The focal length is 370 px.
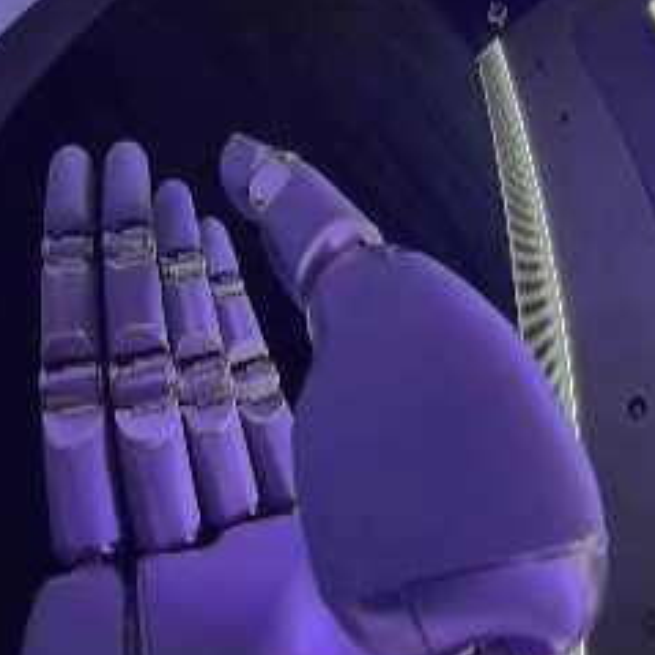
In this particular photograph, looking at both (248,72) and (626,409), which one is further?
(626,409)

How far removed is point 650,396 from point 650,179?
0.810m

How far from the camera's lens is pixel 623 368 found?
1.324 meters

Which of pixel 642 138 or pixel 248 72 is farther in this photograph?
pixel 642 138

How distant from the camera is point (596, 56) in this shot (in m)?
1.577

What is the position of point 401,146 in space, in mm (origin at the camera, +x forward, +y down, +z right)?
(1389, -579, 299)

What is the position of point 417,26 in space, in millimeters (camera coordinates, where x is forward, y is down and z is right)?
(1854, -1423, 541)

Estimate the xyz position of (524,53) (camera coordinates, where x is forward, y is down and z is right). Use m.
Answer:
(2.085, -1.522, 1.399)

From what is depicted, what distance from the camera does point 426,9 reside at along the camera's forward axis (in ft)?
6.663

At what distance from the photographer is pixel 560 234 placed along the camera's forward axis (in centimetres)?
170.8

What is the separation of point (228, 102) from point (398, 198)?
66.6cm

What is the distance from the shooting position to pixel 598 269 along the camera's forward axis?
1.494m

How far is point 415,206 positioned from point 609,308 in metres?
1.026

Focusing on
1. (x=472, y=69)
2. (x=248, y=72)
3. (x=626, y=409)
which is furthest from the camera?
(x=472, y=69)

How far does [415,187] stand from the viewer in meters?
1.376

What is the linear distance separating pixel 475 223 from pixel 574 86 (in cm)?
105.4

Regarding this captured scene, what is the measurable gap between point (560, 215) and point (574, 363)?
2.146 feet

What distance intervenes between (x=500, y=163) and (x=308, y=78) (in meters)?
1.533

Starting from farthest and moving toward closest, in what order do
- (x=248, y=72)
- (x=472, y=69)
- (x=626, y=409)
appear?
(x=472, y=69) > (x=626, y=409) > (x=248, y=72)

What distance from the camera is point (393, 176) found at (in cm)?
130.0

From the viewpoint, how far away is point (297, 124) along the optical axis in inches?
40.89

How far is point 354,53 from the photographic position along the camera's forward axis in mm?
1334

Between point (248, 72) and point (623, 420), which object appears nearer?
point (248, 72)
